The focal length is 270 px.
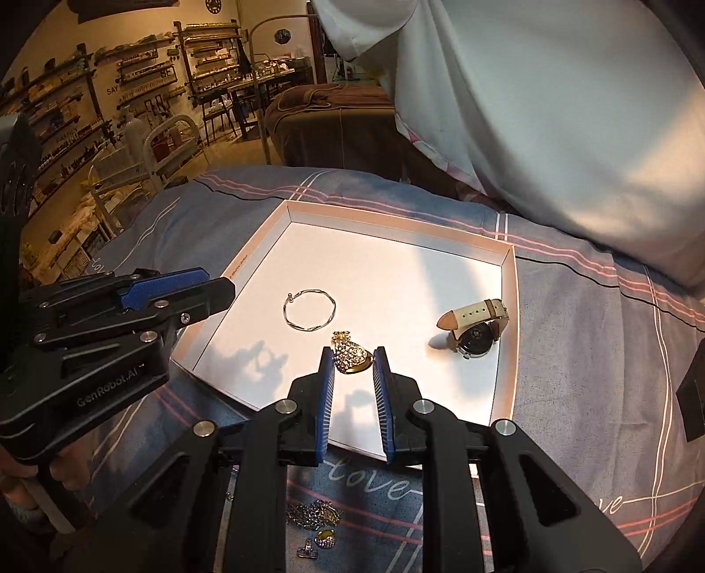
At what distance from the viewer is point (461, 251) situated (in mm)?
307

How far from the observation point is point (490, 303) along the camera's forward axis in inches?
7.83

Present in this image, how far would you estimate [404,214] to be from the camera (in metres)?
0.36

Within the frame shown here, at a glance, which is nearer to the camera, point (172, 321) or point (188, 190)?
point (172, 321)

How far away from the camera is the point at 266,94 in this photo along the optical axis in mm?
2520

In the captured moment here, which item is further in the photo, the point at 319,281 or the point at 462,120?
the point at 462,120

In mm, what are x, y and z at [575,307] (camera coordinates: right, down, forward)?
(267, 27, 241)

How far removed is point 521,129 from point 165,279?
0.43 meters

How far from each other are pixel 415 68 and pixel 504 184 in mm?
241

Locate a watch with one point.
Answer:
(478, 329)

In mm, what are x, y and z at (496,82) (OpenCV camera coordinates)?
(202, -281, 257)

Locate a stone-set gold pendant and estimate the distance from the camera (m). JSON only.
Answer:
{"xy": [353, 357], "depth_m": 0.128}

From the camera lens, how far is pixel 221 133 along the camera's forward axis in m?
3.26

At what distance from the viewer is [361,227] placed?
338 mm

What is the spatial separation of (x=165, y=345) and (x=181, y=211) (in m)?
0.47

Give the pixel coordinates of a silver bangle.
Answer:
(309, 309)

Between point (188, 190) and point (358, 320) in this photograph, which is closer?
point (358, 320)

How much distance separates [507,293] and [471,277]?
49 millimetres

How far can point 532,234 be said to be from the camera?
0.32m

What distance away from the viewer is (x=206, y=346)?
258 millimetres
